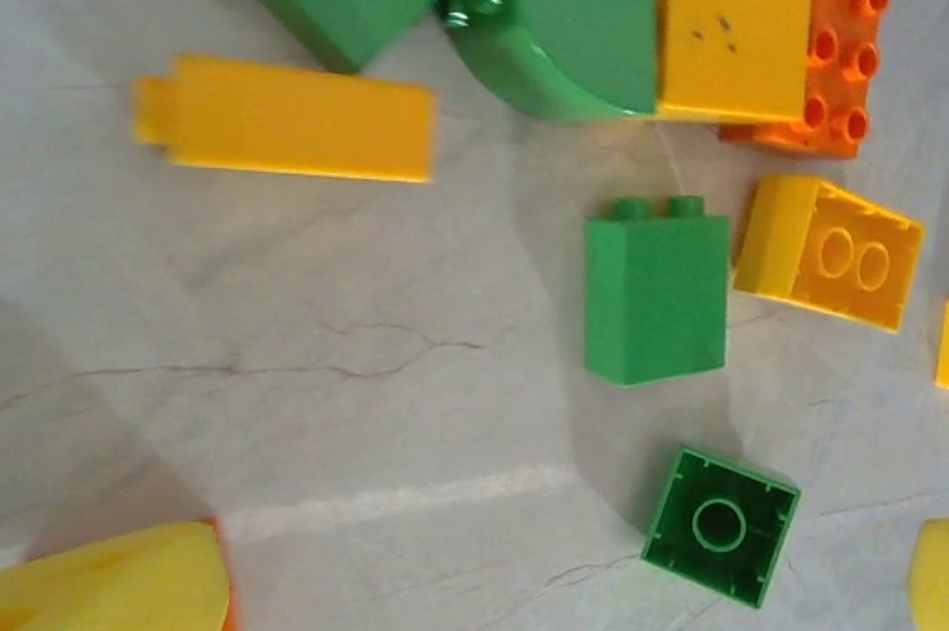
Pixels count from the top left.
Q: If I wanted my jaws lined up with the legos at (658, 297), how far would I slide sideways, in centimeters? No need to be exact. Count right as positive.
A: +2
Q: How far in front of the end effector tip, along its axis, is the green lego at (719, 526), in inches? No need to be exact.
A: 3
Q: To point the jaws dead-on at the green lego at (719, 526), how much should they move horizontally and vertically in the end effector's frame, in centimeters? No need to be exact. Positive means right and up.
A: (+4, -6)
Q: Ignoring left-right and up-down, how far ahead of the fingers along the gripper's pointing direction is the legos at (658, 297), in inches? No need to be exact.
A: 3
